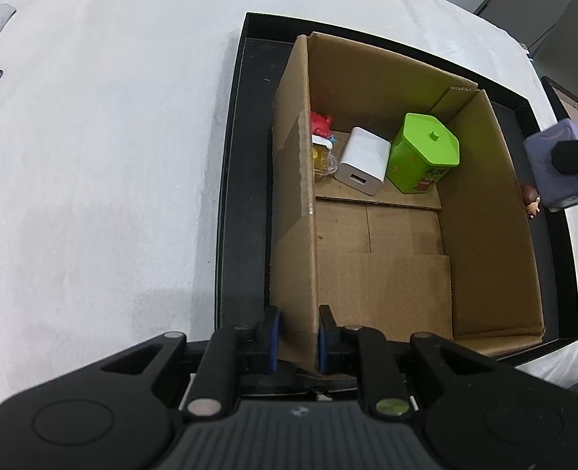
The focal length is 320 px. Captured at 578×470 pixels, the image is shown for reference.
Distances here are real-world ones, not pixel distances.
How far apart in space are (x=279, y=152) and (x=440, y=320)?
183mm

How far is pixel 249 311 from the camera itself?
0.220 m

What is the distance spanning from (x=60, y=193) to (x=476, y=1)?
1883mm

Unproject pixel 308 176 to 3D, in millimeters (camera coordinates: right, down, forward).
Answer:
(9, -27, 147)

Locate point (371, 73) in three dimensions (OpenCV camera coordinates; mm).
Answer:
(59, -118, 208)

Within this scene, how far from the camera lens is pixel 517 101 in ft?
1.177

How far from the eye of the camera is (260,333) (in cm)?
11.1

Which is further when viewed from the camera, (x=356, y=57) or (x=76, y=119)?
(x=76, y=119)

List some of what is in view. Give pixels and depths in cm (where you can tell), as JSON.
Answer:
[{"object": "yellow-clear toy", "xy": [323, 158]}, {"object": "green hexagonal tin", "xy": [427, 150], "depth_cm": 22.3}, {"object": "white charger", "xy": [363, 161], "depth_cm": 23.8}, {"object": "cardboard box", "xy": [492, 217], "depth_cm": 20.4}]

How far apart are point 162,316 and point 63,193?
131 mm

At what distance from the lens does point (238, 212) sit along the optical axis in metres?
0.239

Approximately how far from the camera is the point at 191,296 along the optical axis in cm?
21.5

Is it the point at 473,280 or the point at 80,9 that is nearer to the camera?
the point at 473,280

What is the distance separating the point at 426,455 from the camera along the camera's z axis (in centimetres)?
4.2

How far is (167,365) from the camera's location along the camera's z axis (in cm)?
7.4

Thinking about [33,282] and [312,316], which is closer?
[312,316]

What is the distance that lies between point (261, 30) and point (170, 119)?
0.147 m

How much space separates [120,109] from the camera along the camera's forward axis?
0.244 metres
